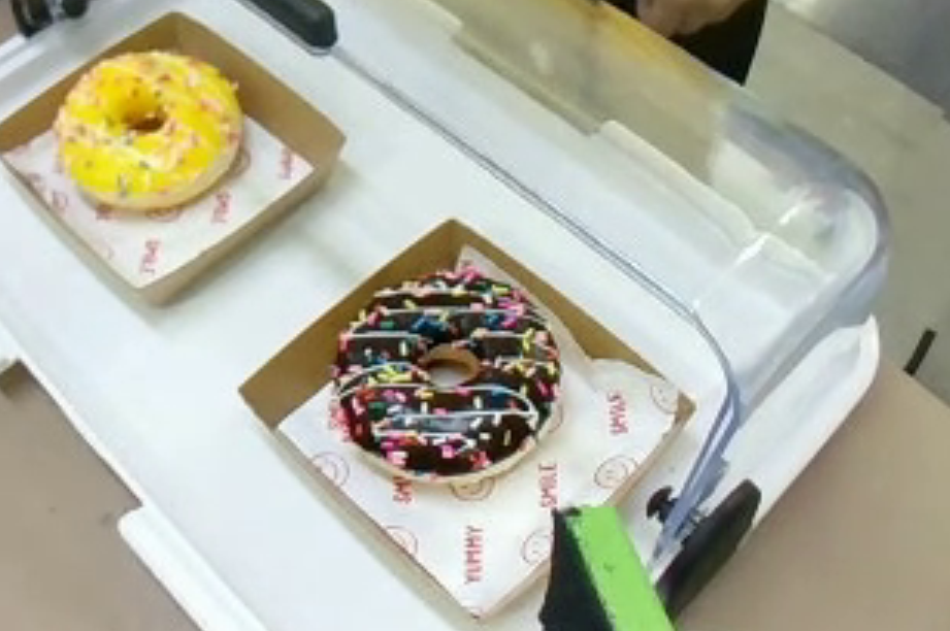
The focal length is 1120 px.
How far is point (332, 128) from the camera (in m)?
0.55
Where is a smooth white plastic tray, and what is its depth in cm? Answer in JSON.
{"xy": [314, 610], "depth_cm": 42.2}
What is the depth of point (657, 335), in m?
0.48
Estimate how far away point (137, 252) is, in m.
0.54
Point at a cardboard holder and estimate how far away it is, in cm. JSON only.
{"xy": [267, 97], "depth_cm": 57.9}
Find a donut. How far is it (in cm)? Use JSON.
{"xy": [459, 323], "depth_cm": 45.9}
